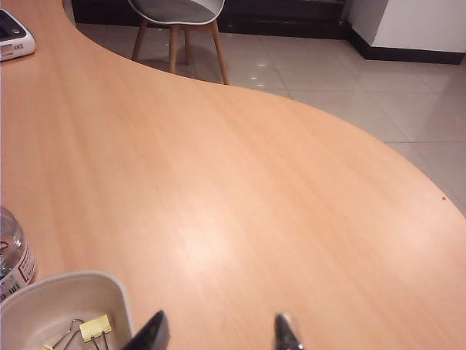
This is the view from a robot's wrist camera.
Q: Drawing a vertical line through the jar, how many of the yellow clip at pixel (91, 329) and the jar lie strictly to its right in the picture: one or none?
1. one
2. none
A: 1
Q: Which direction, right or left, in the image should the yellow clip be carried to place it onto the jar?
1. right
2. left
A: 2
